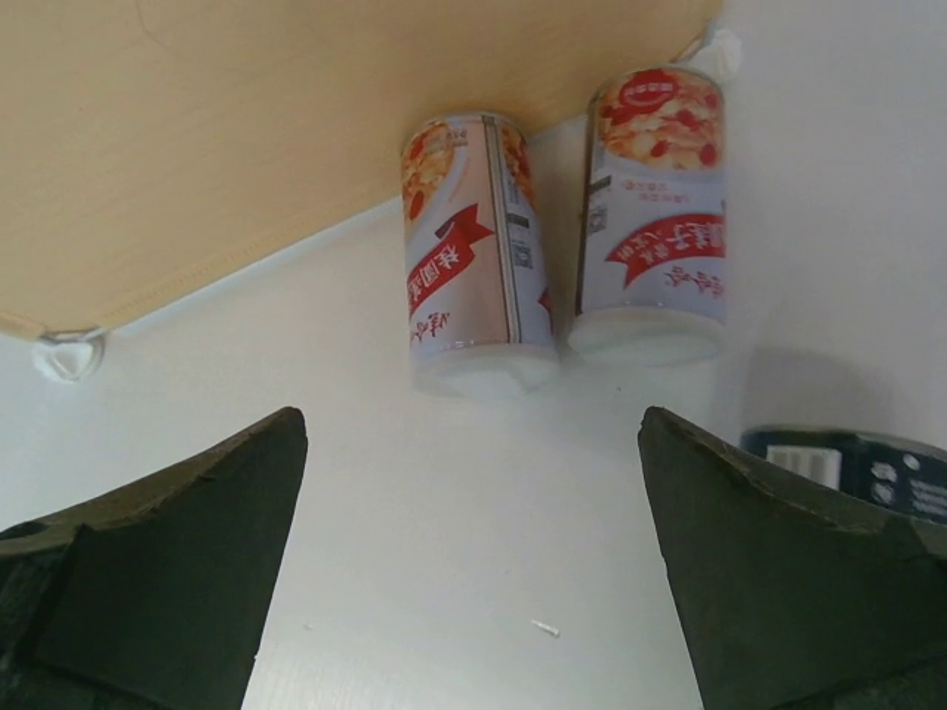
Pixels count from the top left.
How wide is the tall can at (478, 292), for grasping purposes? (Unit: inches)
~2.3 inches
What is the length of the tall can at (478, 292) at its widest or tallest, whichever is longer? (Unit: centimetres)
~12.9 centimetres
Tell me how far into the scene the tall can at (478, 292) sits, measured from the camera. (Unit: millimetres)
~235 millimetres
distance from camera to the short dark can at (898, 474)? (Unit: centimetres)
~18.2 centimetres
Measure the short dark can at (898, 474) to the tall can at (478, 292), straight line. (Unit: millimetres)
~157 millimetres
